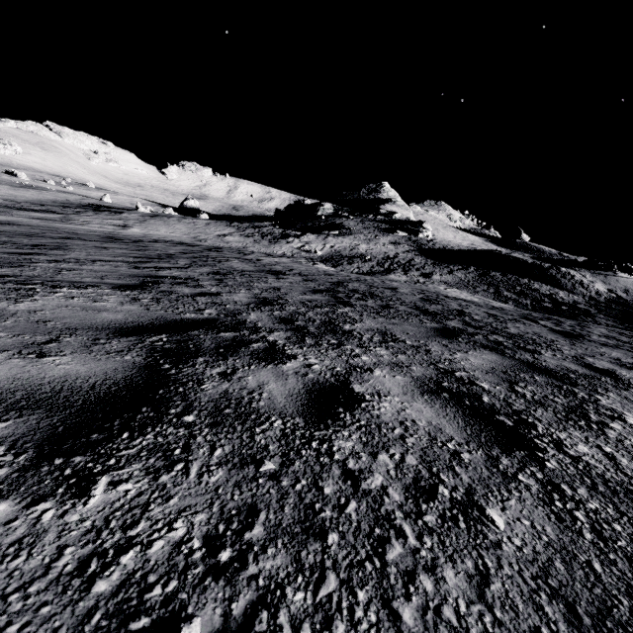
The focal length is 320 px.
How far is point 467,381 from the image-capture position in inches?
111

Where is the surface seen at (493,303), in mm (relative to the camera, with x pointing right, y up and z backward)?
(10102, 764, -18109)

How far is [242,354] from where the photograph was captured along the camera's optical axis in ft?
8.63

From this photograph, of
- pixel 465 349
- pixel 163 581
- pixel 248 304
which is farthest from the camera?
pixel 248 304

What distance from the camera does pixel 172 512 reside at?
3.28 feet

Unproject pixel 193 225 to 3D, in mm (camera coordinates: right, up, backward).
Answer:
(-12766, 9485, -32812)

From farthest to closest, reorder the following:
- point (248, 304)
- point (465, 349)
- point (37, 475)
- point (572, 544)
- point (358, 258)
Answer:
point (358, 258)
point (248, 304)
point (465, 349)
point (572, 544)
point (37, 475)

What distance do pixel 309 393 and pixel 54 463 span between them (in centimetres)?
129

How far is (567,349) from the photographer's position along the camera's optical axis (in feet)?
17.4

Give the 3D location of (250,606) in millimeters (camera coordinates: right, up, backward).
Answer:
(-161, -711, -775)

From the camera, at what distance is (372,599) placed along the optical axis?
835 millimetres

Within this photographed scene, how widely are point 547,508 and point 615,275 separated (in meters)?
41.0

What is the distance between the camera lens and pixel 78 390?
1.62 m

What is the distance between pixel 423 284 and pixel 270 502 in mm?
21679

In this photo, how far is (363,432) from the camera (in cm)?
167

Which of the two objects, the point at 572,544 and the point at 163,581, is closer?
the point at 163,581

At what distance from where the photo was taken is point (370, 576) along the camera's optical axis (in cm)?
90

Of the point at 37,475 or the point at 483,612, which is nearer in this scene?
the point at 483,612

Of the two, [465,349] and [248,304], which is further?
[248,304]

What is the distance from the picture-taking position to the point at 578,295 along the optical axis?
24688mm

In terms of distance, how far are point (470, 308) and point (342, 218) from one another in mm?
52035

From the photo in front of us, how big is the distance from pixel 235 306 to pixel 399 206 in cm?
6938

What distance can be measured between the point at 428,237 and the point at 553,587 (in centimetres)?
5344
